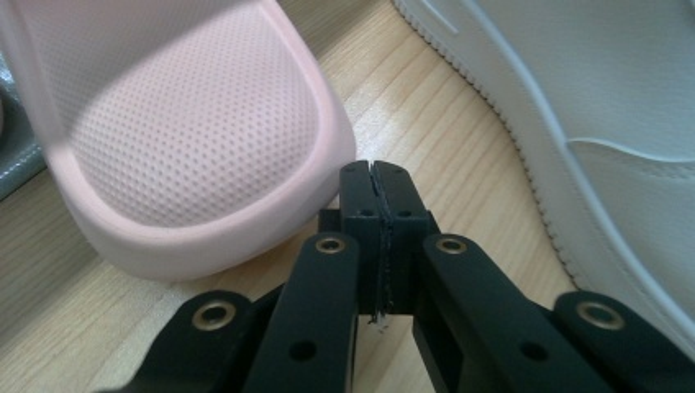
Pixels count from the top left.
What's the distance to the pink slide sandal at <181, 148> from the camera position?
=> About 9.3 cm
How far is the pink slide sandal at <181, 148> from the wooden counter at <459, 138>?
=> About 11.6 cm
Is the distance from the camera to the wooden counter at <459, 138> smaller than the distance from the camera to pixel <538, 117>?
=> No
